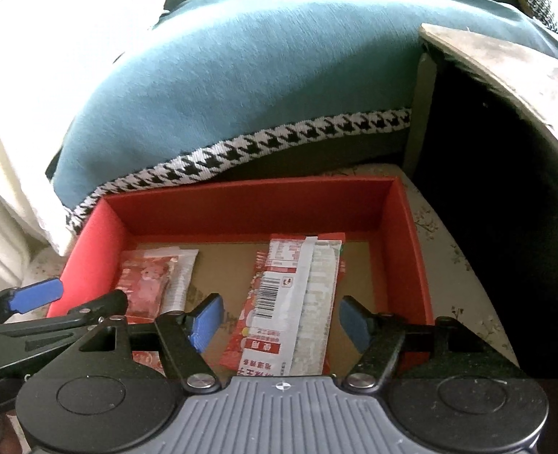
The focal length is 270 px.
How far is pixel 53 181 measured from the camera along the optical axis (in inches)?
7.96

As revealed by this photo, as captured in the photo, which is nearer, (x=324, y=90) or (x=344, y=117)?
(x=324, y=90)

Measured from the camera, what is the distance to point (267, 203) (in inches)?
8.76

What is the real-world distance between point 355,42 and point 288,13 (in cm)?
6.3

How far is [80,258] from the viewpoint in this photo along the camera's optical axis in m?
0.20

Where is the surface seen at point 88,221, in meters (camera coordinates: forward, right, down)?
(0.216, -0.185, -0.007)

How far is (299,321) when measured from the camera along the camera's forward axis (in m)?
0.17

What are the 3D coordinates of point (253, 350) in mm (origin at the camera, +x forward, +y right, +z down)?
(171, -18, 84)

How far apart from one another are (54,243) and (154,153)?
0.14 meters

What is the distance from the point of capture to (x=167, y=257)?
9.38 inches

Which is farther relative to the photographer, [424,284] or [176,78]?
[176,78]

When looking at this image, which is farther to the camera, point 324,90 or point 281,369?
point 324,90

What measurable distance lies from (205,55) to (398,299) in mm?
233

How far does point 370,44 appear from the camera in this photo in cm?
17.4

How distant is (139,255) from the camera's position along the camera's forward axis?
0.25 m

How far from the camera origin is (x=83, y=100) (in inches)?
8.97

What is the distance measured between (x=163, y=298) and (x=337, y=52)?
9.71 inches

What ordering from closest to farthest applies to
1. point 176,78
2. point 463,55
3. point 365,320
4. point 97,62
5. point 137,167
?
point 365,320 → point 463,55 → point 176,78 → point 137,167 → point 97,62

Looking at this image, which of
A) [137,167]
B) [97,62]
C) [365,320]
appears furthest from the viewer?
[97,62]

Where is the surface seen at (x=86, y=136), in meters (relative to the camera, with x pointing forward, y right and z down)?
(0.189, -0.173, -0.083)

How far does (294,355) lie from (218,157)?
0.16 meters

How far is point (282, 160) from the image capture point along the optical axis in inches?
9.31

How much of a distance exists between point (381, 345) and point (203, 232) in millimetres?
217
